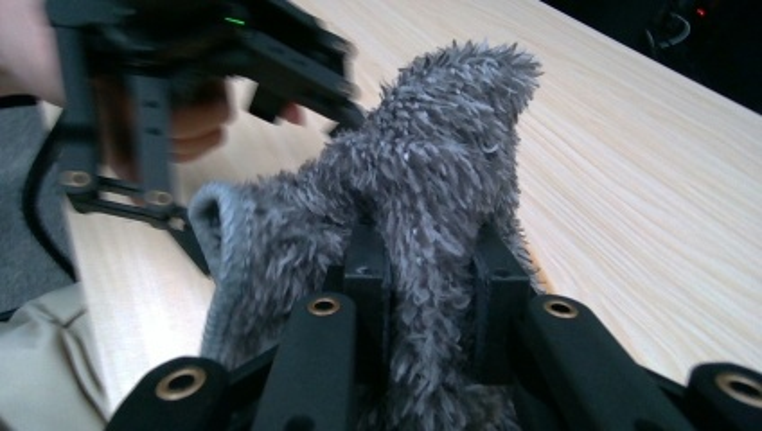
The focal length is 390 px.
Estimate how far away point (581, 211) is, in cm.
29.3
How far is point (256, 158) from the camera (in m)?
0.298
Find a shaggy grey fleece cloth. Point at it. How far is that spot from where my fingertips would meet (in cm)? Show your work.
Where the fingertips would meet: at (411, 238), depth ≈ 11.2 cm
Shaggy grey fleece cloth: at (432, 189), depth ≈ 8.2 cm
Forward = object depth − fingertip depth = 8.2 − 11.2 = -3.0 cm
Right of the fingertips ≈ 0.2 cm
Down from the fingertips ≈ -1.2 cm
Straight-line distance = √(forward² + right² + down²) = √((-3.0)² + 0.2² + (-1.2)²) = 3.2 cm
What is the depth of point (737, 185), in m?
0.328
